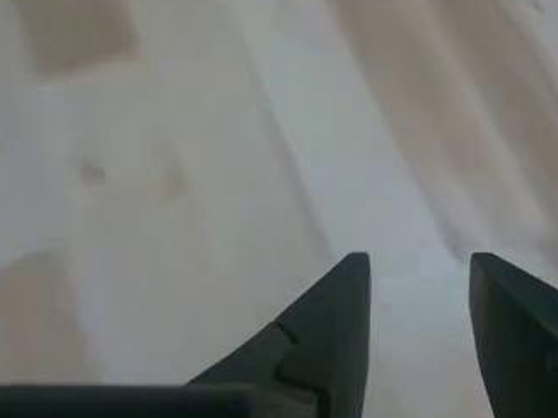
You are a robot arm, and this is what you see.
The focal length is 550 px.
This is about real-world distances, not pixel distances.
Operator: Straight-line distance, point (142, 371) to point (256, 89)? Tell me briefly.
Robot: 121 millimeters
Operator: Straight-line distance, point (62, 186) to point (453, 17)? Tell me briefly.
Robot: 185 millimeters
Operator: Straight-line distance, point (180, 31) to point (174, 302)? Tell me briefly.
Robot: 121 millimeters
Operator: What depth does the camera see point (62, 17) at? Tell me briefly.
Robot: 263 millimeters.
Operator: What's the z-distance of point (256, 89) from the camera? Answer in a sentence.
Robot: I'd say 243 millimeters.
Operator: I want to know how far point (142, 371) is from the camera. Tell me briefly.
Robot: 212 millimeters, roughly.
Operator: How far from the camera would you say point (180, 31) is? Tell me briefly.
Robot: Somewhere near 256 millimeters.
